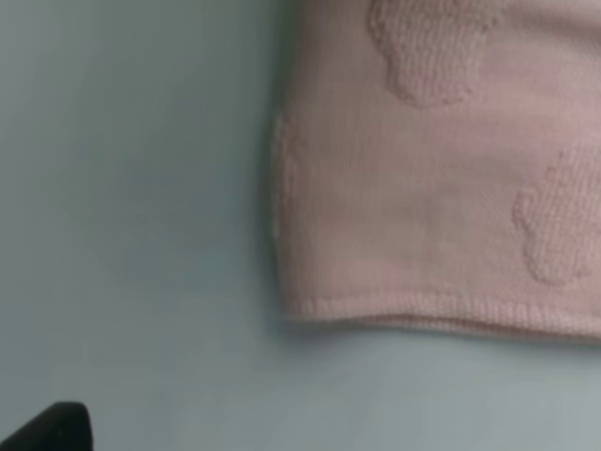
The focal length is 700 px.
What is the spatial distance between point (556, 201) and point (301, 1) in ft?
0.267

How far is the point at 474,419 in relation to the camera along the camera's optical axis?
19.3 cm

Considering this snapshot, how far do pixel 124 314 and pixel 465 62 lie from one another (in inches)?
4.29

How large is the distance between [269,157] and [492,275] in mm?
66

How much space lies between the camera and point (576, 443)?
19.5cm

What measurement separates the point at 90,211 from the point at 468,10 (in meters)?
0.106

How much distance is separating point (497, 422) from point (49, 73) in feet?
0.490

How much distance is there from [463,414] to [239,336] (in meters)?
0.066

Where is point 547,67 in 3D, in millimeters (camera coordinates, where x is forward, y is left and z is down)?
(174, -62, -39)

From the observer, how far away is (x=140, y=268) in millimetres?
186

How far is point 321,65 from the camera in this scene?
0.557 ft

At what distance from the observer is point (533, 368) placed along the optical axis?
19.1 cm

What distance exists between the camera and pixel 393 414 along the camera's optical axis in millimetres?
193

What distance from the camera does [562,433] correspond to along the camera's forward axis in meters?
0.194

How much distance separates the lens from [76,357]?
190mm

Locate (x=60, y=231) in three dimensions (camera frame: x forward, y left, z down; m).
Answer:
(0.184, 0.062, 0.002)

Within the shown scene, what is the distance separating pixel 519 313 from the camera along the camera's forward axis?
18.4 centimetres

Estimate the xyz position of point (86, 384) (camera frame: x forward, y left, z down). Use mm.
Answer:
(191, 57, 43)
